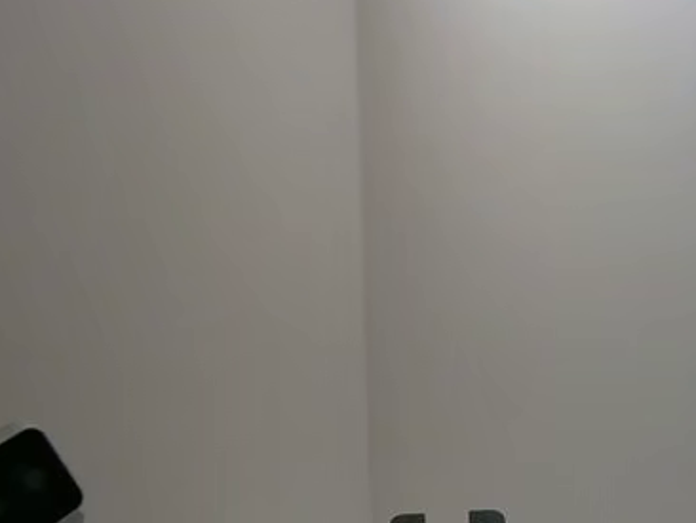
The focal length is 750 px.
[request] Need depth of pixel 366,426 from the camera.
[reply] Roughly 1.009 m
[request] is pixel 558,246 more distant from the lens than pixel 38,326
(yes/no)
[reply] No
[request] Work out which of pixel 483,137 and pixel 425,501 is closer to the camera.
[reply] Pixel 483,137
[request] How far away does pixel 512,293 sit from the point where this was shot?
[reply] Roughly 0.742 m
[request] Taking depth into account, what's the distance between pixel 288,179 and pixel 558,246?
[reply] Roughly 0.378 m
[request] From the camera, how far is pixel 288,179?
[reply] Roughly 0.939 m
